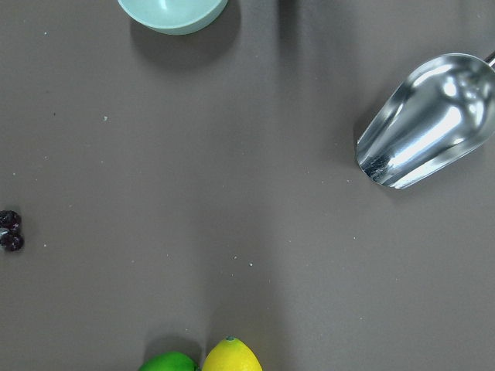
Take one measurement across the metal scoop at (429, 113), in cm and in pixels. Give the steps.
Real size ≈ 9.6 cm
Endpoints: (408, 76), (455, 159)
Size in pixels = sqrt((455 - 408)^2 + (159 - 76)^2) = 95 px
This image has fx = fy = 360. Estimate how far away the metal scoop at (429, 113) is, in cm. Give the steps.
Depth = focal length * real size / size in pixels = 360 * 9.6 / 95 = 36.4 cm
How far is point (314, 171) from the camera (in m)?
0.402
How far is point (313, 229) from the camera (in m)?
0.400
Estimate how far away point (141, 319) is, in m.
0.422
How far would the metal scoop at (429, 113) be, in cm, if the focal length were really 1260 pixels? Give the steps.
Depth = focal length * real size / size in pixels = 1260 * 9.6 / 95 = 127.3 cm
